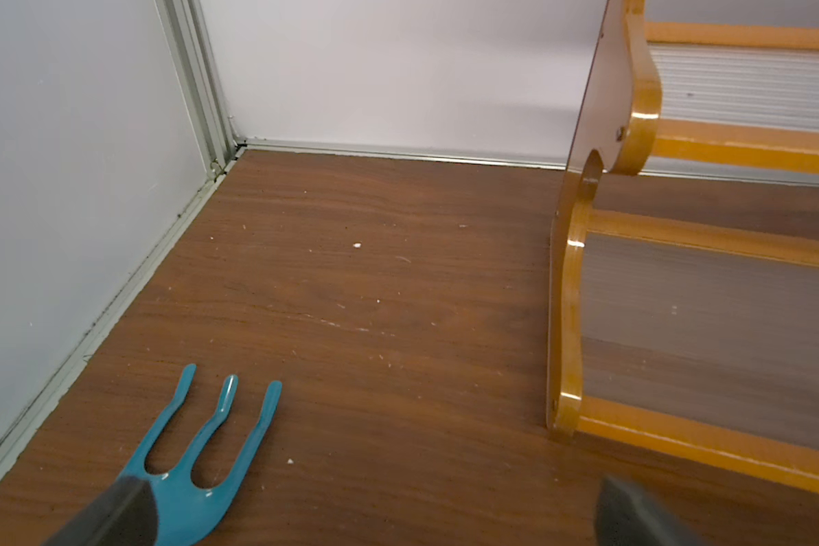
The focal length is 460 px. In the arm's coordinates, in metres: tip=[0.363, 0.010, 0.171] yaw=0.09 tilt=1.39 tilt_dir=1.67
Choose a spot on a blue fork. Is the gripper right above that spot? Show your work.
Blue fork: pixel (193, 462)
Where the gripper would land: below the image
Error right in the image: about -0.102 m
Error up in the image: about 0.083 m
Image right, in the arm's axes = (cos(yaw), sin(yaw)) = (cos(0.09), sin(0.09)) = (0.996, 0.090)
Image up, in the arm's axes = (-sin(yaw), cos(yaw)) = (-0.090, 0.996)
Move = error right * image right + error up * image up = -0.102 * (0.996, 0.090) + 0.083 * (-0.090, 0.996) = (-0.109, 0.073) m
New position = tip + move = (0.363, 0.010) + (-0.109, 0.073) = (0.254, 0.083) m
Length of the move = sqrt((-0.109)^2 + 0.073^2) = 0.131 m
Lined up (within 0.02 m)? 0.131 >= 0.02, so no
